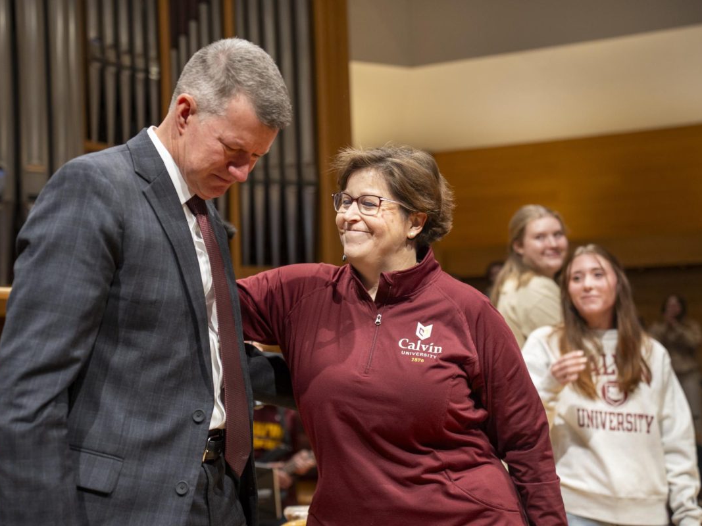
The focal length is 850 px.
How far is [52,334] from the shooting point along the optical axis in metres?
1.38

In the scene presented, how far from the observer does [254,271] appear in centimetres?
468

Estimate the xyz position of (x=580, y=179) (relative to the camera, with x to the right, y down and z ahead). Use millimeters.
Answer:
(1996, -724, 7381)

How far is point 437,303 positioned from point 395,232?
20 centimetres

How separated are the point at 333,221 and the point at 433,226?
8.68 ft

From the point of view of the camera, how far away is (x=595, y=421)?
9.67 ft

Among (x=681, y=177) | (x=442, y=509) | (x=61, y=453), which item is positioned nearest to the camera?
(x=61, y=453)

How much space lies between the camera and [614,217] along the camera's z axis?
7.36 meters

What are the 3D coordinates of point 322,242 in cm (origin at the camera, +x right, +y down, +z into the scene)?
(-16, -11, 479)

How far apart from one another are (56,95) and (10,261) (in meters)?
0.84

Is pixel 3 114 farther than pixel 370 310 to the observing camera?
Yes

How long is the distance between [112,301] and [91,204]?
17 cm

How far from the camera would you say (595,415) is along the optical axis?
295cm

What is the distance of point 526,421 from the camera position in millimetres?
1994

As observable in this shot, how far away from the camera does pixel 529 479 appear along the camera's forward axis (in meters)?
1.99

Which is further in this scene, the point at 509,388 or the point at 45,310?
the point at 509,388

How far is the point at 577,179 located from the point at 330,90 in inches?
130

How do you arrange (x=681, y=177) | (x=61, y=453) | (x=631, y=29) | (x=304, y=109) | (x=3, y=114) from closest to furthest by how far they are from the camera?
(x=61, y=453) < (x=3, y=114) < (x=304, y=109) < (x=631, y=29) < (x=681, y=177)

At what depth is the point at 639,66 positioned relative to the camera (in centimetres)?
613

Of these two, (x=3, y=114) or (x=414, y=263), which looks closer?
(x=414, y=263)

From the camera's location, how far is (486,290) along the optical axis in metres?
6.68

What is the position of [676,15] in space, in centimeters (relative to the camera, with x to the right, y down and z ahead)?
(213, -162, 556)

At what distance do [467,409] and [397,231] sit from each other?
455 millimetres
